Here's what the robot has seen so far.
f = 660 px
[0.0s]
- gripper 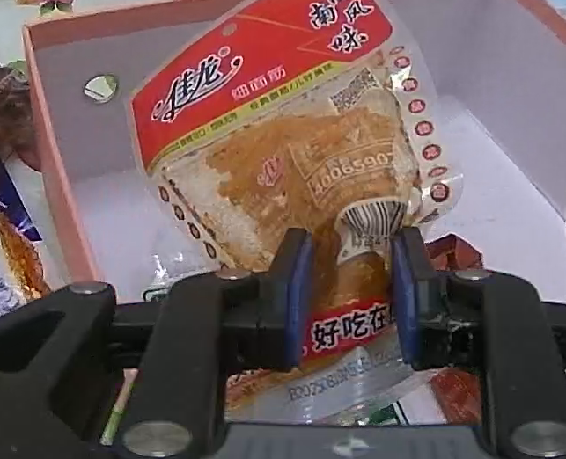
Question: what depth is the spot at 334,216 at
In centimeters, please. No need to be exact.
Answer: about 15cm

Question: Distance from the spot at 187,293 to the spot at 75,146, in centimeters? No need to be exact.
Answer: about 27cm

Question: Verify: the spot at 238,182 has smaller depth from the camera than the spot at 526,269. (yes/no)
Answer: yes

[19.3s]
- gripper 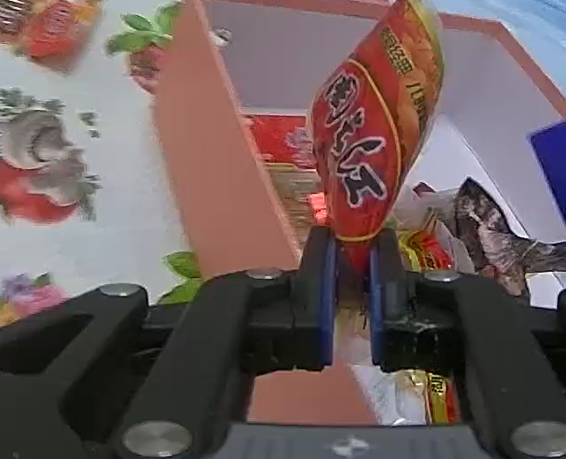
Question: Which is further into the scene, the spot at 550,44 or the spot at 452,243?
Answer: the spot at 550,44

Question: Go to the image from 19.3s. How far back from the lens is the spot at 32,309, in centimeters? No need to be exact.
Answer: about 37cm

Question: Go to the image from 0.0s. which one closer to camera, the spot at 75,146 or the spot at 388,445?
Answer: the spot at 388,445

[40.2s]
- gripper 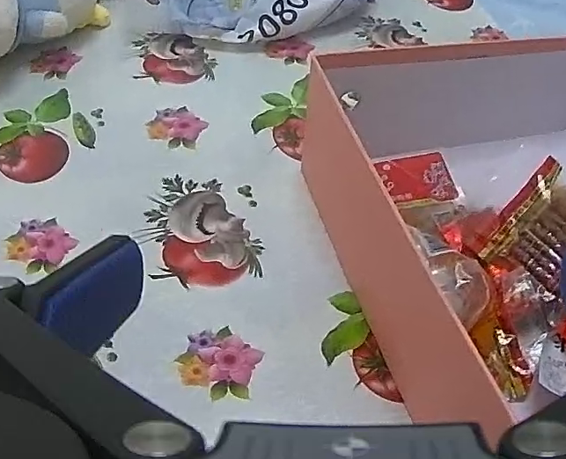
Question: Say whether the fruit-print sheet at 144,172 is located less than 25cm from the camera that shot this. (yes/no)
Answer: no

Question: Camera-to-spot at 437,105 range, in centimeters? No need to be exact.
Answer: about 57cm

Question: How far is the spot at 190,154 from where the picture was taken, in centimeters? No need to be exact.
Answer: about 59cm

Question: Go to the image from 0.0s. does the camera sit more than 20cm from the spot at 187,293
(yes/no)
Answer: no

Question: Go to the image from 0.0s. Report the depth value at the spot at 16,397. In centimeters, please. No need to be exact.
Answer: about 7cm

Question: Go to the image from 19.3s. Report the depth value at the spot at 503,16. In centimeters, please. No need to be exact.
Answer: about 84cm

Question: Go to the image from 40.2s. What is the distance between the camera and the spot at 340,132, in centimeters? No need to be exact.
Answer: about 46cm

